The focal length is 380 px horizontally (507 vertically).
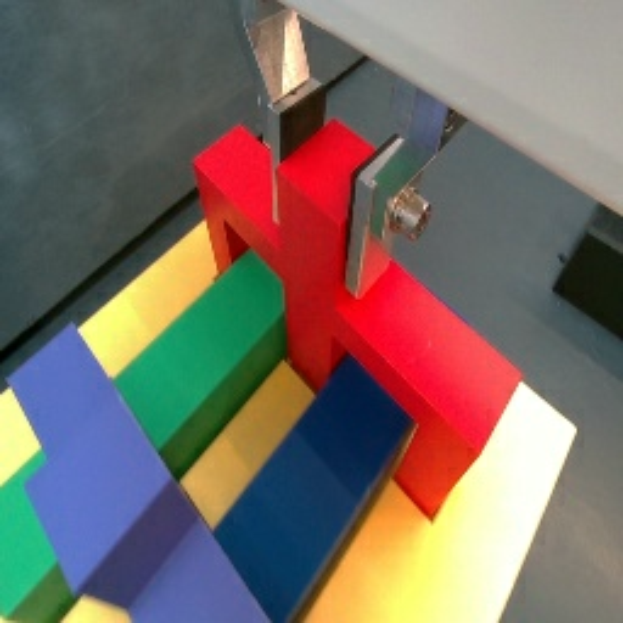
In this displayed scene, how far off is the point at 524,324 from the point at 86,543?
0.960ft

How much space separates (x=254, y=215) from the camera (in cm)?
16.7

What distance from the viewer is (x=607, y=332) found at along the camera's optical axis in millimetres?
281

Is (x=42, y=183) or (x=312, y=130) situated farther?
(x=42, y=183)

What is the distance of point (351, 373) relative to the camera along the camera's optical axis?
0.553 ft

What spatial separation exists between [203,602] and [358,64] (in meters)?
0.46

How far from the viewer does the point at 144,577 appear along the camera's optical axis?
4.72 inches

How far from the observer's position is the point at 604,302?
274mm

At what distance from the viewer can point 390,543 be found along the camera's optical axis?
0.17 meters

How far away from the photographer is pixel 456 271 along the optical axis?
0.31 meters

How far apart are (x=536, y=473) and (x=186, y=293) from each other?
0.20 meters

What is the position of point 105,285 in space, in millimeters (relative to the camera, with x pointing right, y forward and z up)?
(-160, 305, 17)

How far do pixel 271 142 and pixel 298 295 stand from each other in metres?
0.05

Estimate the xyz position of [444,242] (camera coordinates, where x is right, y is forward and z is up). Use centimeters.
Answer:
(11.9, 32.4, 4.6)

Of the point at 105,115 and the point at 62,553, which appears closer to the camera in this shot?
the point at 62,553

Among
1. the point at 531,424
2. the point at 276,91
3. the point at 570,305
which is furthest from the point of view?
the point at 570,305

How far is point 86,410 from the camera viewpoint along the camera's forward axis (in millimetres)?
151

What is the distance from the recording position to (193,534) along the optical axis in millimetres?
130

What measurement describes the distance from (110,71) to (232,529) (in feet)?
0.96

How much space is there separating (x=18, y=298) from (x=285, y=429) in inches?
8.69

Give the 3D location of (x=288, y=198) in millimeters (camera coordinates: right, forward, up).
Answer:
(-6, 139, 32)

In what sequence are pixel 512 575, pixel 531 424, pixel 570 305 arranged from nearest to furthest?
pixel 512 575, pixel 531 424, pixel 570 305

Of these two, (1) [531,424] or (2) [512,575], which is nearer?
(2) [512,575]
